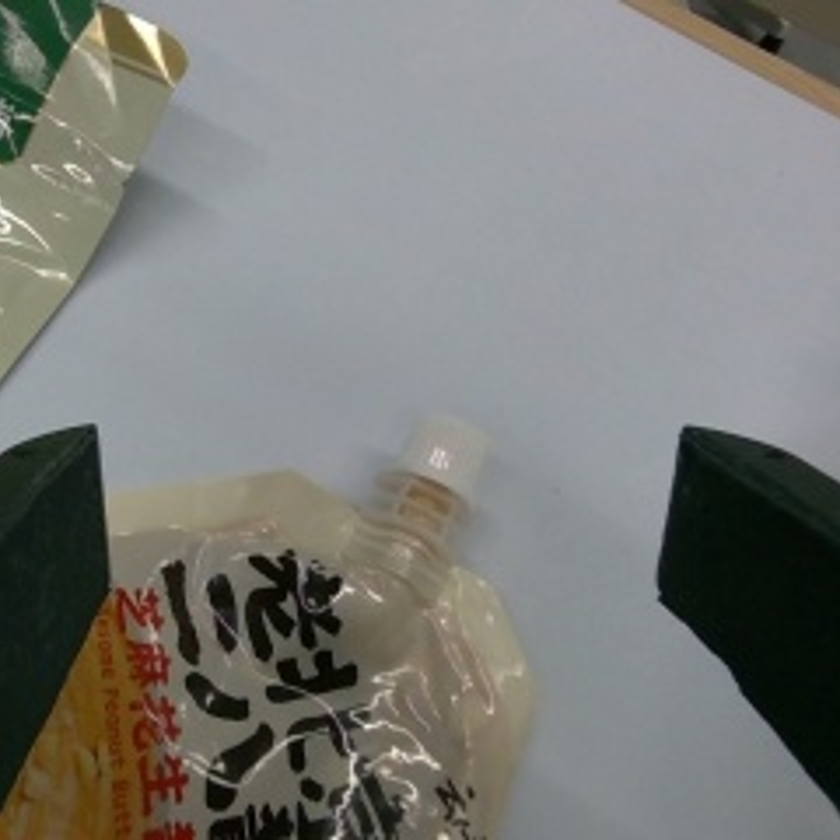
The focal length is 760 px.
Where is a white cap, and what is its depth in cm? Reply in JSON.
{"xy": [442, 456], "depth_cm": 18.2}
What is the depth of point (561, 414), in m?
0.198
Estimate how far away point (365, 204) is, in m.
0.228
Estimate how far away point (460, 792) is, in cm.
14.0
